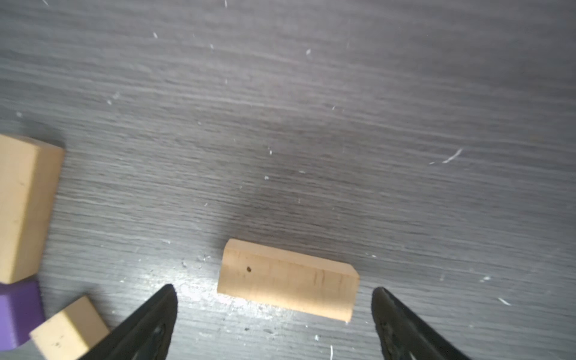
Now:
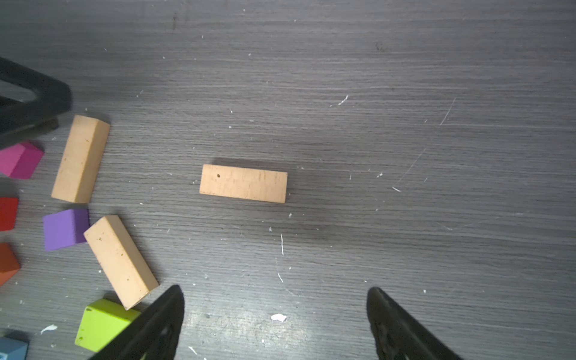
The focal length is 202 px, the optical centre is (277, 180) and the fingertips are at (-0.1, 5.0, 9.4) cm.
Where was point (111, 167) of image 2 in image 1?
[71, 220]
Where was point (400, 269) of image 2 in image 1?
out of view
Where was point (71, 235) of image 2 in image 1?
[10, 336]
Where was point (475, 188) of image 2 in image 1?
out of view
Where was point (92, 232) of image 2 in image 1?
[44, 332]
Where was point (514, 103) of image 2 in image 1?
out of view
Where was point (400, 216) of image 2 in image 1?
[502, 338]
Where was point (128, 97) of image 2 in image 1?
[94, 102]
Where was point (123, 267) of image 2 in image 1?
out of view
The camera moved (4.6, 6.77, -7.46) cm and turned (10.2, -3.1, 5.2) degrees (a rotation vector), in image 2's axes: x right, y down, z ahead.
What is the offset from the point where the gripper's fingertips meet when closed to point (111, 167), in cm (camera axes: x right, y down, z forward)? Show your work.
Match in image 1: (71, 220)
Lens distortion: small
Corrected for the turn = (71, 220) rotated by (-10.2, 3.1, -5.2) degrees = (87, 275)
Shift in y = 275 - 167 = 108 px
Pixels from centre = 275 - 180 = 95 px
Depth = (focal length × move down - pixels from centre × move ahead) / shift = (202 × 6.77 - 95 × (-7.46)) / 108 = (1367.54 - (-708.7)) / 108 = 2076.24 / 108 = 19.2 cm
Right of the camera = (x - centre x) × depth / focal length = (111 - 277) × 19.2 / 202 = -15.8 cm
Down from the camera = (y - centre y) × depth / focal length = (167 - 180) × 19.2 / 202 = -1.2 cm
Offset = (right, down, depth) - fingertips = (-15.8, -1.2, 19.2) - (-0.1, 5.0, 9.4) = (-15.7, -6.2, 9.8) cm
Would the fingertips close on that exact spot? no
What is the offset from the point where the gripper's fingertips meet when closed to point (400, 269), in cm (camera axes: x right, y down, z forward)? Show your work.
Match in image 1: out of view, so can't triangulate
Estimated depth ≈ 16.8 cm
Right of the camera ≈ 10.3 cm
Down from the camera ≈ 6.9 cm
Offset = (right, down, depth) - fingertips = (10.3, 6.9, 16.8) - (-0.1, 5.0, 9.4) = (10.4, 1.9, 7.4) cm
Would the fingertips close on that exact spot? no
